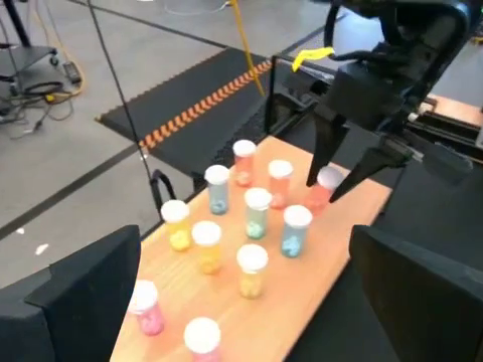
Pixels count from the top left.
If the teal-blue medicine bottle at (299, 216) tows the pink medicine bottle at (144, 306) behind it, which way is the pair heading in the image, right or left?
right
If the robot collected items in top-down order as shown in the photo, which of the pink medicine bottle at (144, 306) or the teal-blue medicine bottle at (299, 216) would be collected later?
the pink medicine bottle
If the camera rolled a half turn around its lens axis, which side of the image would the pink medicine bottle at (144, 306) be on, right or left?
right
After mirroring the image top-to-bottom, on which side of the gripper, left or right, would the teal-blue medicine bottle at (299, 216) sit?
right
